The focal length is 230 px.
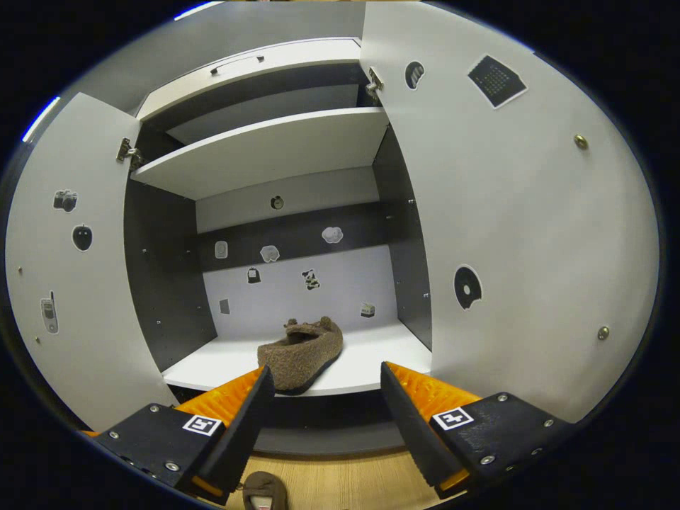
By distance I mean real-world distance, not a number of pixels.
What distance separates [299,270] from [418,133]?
0.436 meters

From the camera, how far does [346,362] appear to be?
14.19 inches

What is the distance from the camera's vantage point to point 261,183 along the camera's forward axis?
1.785 ft

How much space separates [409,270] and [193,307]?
51.0 centimetres

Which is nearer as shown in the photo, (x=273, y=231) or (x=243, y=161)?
(x=243, y=161)

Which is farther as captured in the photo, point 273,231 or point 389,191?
point 273,231

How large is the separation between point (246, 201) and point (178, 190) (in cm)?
19.0

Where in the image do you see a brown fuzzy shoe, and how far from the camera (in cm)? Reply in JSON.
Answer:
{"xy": [300, 352], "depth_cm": 28.5}

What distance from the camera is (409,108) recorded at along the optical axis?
0.204m

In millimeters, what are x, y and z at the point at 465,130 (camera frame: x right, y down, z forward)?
(101, -111, 133)

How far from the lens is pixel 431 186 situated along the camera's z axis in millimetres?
224

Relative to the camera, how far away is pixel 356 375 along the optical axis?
1.010 ft

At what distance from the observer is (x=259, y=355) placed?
28.0 centimetres

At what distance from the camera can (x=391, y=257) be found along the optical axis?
0.537 meters

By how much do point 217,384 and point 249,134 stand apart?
0.481 metres

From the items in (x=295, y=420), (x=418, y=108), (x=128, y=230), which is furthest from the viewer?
(x=295, y=420)

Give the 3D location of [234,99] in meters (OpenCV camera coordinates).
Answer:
(-0.219, -0.390, 0.340)

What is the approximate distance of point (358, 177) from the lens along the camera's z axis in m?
0.548
